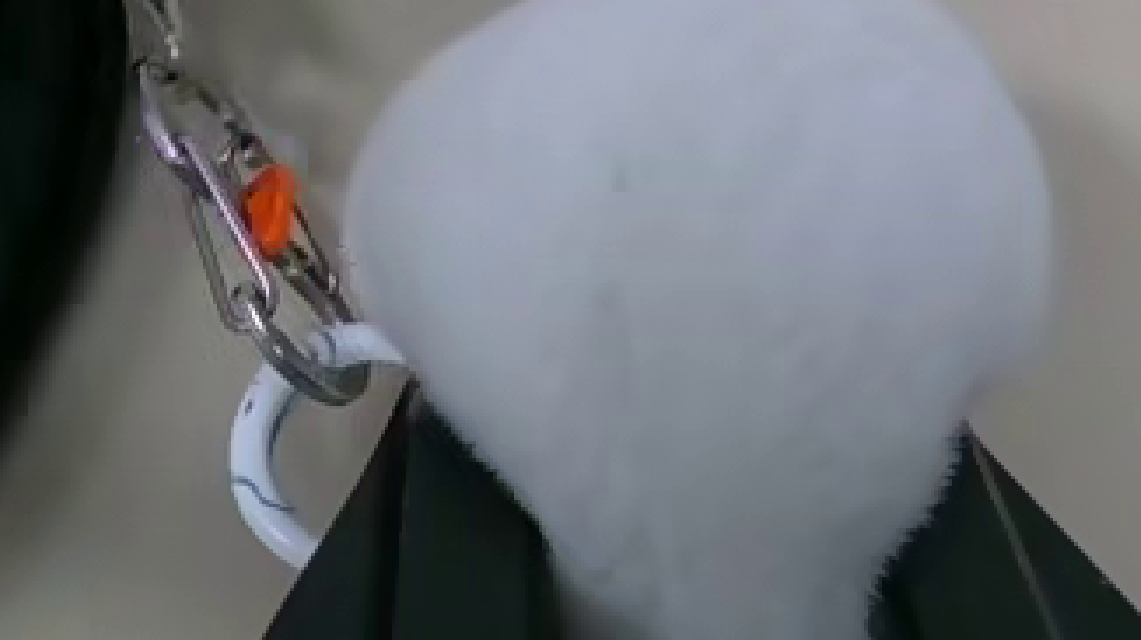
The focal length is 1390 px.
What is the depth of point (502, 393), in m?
0.068
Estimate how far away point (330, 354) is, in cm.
10.1
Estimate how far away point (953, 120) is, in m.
0.070
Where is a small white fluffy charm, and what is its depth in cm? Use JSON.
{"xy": [698, 232], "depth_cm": 6.5}
